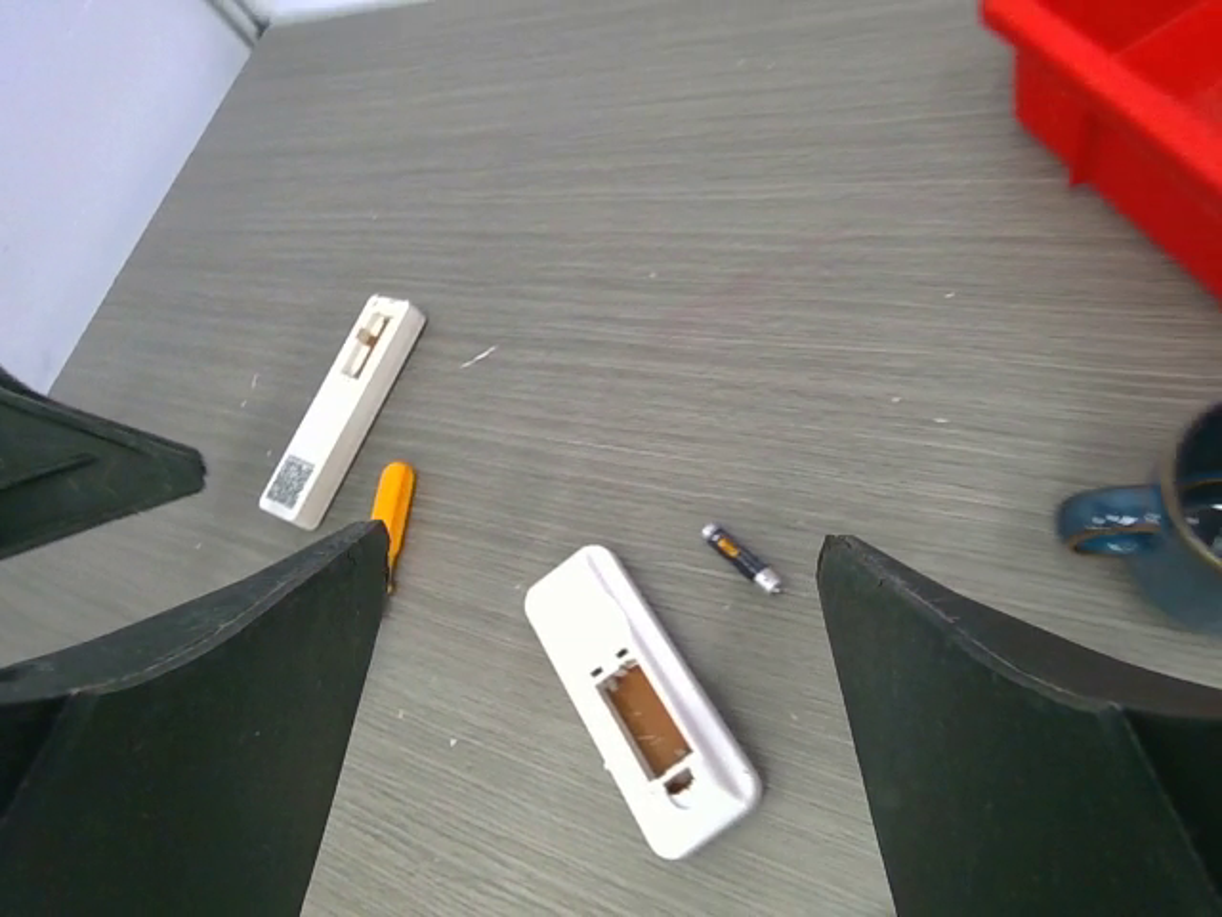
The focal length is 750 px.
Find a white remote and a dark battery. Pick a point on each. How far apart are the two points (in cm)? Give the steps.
White remote: at (644, 726), depth: about 30.7 cm
Dark battery: at (739, 558), depth: about 32.4 cm
Offset in the image plane: about 7.9 cm
Depth offset = 32.4 - 30.7 = 1.7 cm
Distance = sqrt(offset in the image plane^2 + depth offset^2) = sqrt(7.9^2 + 1.7^2) = 8.1 cm
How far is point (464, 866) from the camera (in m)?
0.326
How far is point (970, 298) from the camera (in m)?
0.340
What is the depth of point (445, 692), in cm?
36.4
